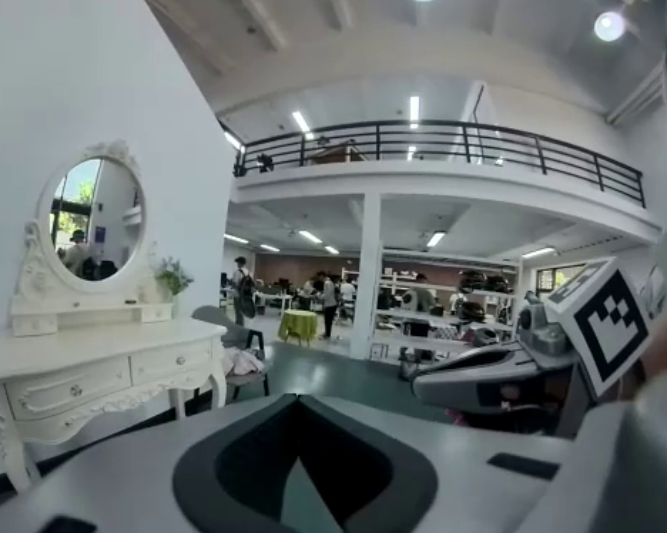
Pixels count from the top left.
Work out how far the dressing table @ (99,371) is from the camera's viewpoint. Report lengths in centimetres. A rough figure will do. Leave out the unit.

38

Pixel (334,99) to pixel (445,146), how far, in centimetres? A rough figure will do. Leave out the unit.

255

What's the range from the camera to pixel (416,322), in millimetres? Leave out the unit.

2939

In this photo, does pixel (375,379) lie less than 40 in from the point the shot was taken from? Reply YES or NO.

NO

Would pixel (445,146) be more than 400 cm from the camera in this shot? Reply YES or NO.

NO

